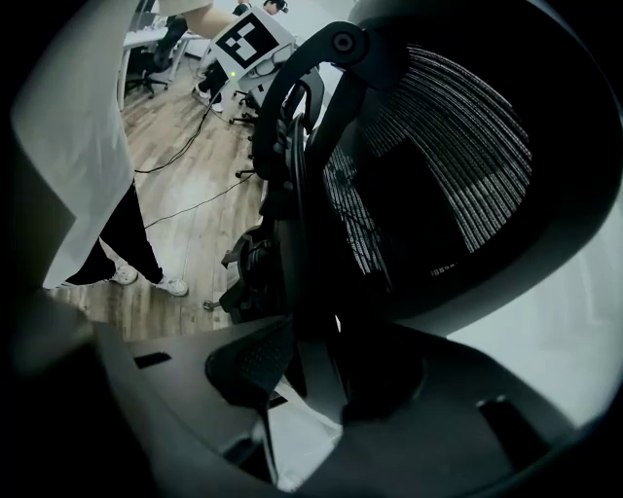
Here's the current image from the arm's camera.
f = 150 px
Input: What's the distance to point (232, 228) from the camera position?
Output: 1068 millimetres
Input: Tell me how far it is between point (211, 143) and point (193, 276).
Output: 1356 millimetres
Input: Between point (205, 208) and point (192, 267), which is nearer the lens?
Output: Point (192, 267)
